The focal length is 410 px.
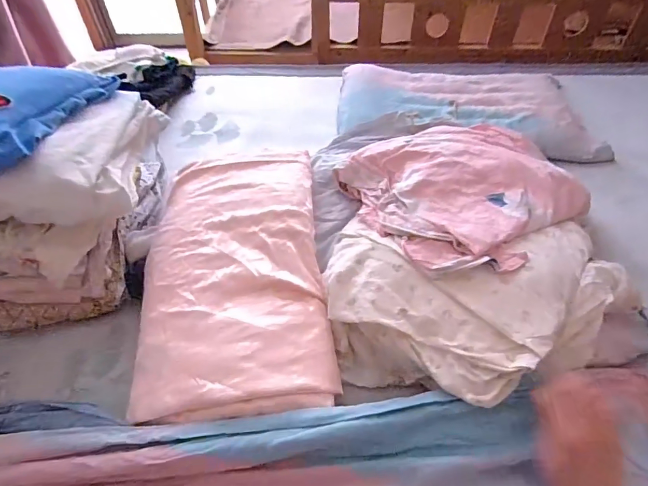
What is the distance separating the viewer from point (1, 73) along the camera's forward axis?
0.643 meters

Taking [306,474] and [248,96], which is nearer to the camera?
[306,474]

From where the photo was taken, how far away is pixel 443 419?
513mm

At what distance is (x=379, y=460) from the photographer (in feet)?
1.661

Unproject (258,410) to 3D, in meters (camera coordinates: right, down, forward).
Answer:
(-0.085, 0.217, 0.525)

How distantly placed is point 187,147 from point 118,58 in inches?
14.29

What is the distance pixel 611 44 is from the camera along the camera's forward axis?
146.4 cm

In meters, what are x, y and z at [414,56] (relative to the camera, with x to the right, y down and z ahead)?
(0.335, -0.691, 1.499)

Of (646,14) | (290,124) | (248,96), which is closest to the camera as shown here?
(290,124)

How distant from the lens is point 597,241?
81.1 cm

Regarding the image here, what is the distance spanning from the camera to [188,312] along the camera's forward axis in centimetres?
60.2

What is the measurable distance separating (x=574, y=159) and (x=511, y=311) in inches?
25.58

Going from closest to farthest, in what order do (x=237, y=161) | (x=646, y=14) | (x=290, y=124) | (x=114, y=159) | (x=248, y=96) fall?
(x=114, y=159)
(x=237, y=161)
(x=290, y=124)
(x=248, y=96)
(x=646, y=14)

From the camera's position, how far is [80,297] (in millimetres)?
633

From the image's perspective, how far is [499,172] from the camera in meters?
0.704

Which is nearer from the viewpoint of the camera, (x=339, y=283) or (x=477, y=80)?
(x=339, y=283)

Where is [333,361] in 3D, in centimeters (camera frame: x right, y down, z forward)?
(1.3, 17.1, 58.5)

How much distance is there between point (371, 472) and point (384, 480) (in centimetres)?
1.7

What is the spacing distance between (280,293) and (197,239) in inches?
6.86

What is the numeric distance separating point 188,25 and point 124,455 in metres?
1.405

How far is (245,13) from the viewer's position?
1.727m

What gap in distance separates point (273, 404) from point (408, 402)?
0.570ft

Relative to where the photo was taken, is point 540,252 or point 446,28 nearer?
point 540,252
